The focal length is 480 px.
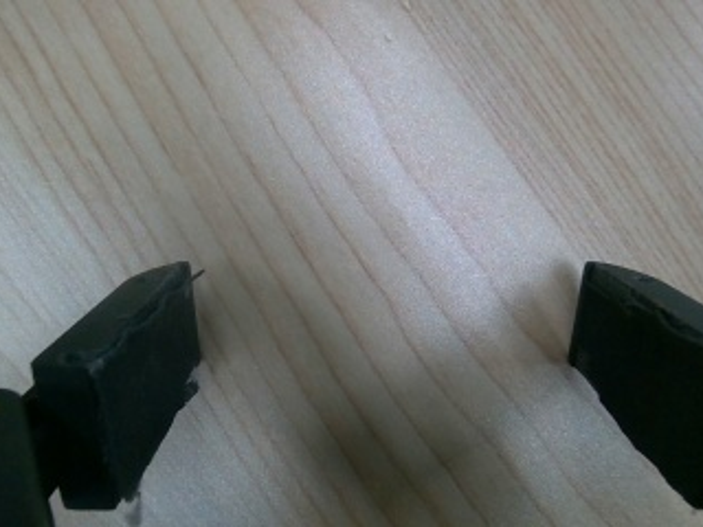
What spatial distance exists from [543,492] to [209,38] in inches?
4.80

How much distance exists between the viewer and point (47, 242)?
10.1cm

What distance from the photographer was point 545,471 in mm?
103

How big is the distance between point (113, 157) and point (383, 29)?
0.064 m

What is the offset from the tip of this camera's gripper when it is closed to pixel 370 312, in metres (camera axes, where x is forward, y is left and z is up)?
(-0.010, 0.004, -0.004)

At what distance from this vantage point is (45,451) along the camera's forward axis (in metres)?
0.061

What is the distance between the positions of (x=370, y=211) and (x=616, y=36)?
6.6cm

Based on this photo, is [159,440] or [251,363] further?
[251,363]

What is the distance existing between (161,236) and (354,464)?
0.064m

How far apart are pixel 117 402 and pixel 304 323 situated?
4.5 cm

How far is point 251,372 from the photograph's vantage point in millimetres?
102

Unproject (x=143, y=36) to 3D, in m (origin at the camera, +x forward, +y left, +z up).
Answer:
(0.102, 0.045, 0.049)

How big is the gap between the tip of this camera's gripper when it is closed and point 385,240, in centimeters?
1.5

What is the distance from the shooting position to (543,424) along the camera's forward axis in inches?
4.06

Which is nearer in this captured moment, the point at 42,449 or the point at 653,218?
the point at 42,449

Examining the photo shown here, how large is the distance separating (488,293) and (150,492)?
3.31 inches

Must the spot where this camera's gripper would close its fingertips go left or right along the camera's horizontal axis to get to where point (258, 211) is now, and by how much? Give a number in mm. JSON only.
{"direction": "left", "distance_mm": 28}

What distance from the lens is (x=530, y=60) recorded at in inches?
4.09

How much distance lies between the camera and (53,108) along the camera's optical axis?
3.99 inches

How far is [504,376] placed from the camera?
103 millimetres

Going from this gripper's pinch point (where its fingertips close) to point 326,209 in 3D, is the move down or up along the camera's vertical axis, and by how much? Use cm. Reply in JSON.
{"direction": "up", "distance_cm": 1.8}

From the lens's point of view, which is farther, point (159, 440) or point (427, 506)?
point (427, 506)

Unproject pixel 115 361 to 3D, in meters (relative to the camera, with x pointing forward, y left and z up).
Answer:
(0.061, 0.031, -0.013)

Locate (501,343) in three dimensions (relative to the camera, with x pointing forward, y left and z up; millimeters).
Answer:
(103, -32, -17)

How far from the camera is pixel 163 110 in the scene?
4.01 inches
